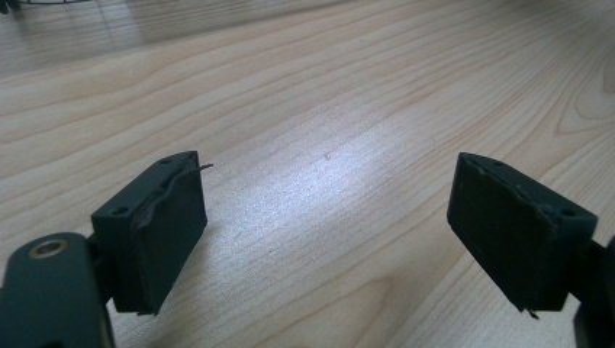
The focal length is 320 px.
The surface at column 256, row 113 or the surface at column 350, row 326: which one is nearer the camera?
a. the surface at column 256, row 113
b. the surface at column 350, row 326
b

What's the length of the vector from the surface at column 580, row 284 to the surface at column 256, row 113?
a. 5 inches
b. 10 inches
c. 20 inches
a

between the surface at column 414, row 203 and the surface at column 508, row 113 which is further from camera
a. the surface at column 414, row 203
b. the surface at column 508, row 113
b

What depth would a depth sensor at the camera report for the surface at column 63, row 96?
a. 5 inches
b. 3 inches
a

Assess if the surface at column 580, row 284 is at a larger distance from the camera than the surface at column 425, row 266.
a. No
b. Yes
a

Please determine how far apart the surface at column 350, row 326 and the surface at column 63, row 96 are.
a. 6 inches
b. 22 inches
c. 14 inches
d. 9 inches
a

